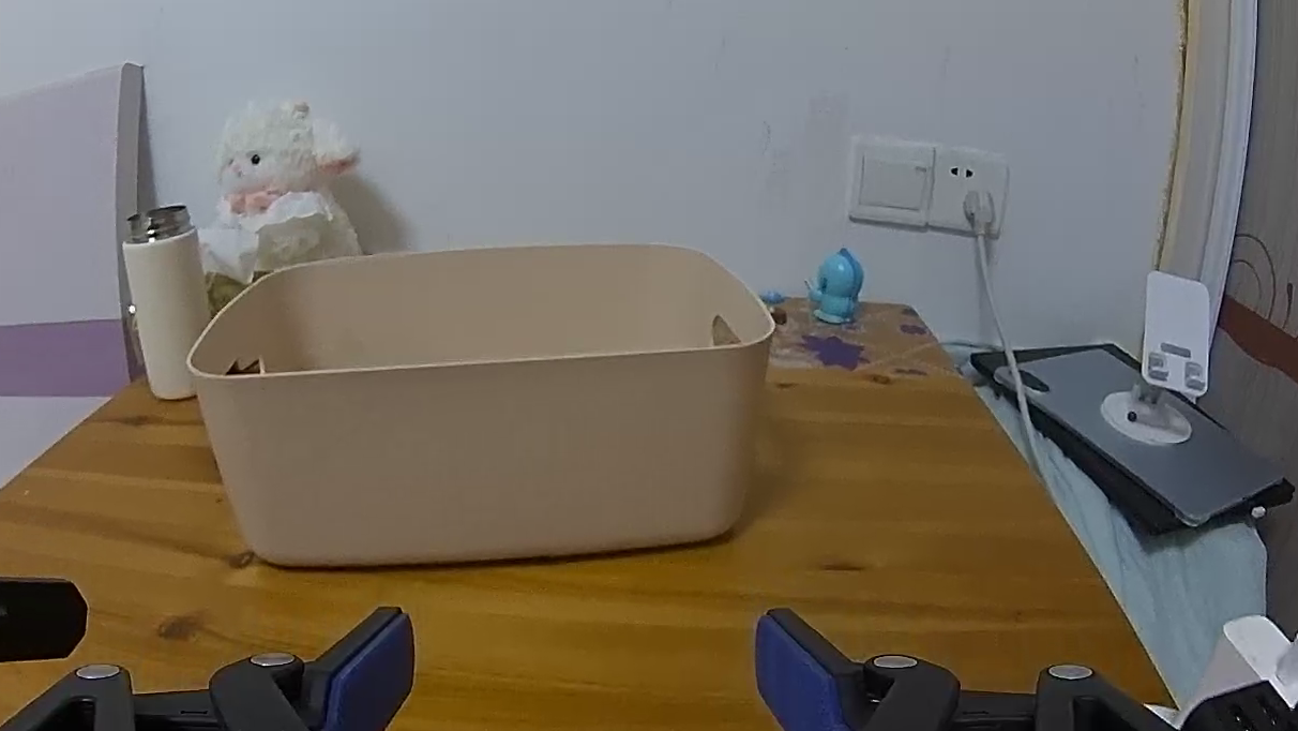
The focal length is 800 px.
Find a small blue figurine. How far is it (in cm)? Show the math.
Location: (840, 287)
Edges: (826, 323), (845, 248)
Apparent span = √((845 - 826)² + (323 - 248)²) = 77 px
True span ≈ 7.4 cm
Distance from the camera = focal length × true span / apparent span = 800 × 7.4 / 77 = 76.9 cm
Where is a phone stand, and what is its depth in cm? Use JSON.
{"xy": [1148, 427], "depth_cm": 60.8}
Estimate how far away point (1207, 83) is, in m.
0.622
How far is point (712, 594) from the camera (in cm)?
38.5
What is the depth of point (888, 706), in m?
0.083
